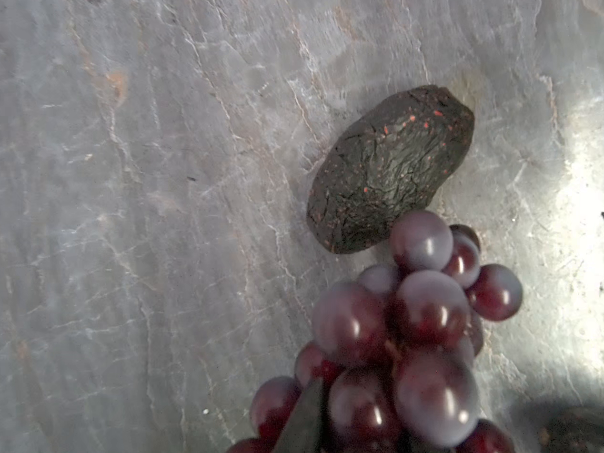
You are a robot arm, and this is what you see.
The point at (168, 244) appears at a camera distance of 21.5 centimetres.
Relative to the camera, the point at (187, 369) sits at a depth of 21.4 centimetres.
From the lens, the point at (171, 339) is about 21.7 centimetres away.
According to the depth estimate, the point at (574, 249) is 14.1 centimetres from the camera.
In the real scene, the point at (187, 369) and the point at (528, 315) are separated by 19.9 centimetres, point to point.
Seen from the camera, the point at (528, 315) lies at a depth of 14.9 centimetres.
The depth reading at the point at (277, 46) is 18.6 centimetres.
